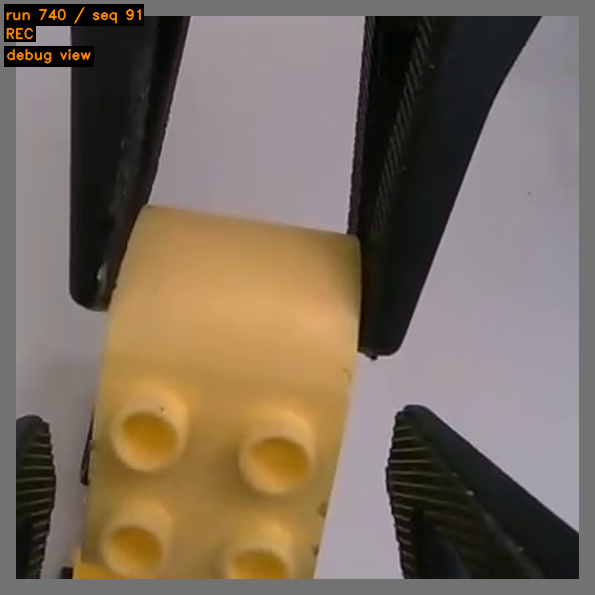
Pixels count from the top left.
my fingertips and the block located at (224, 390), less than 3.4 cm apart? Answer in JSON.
{"answer": true}
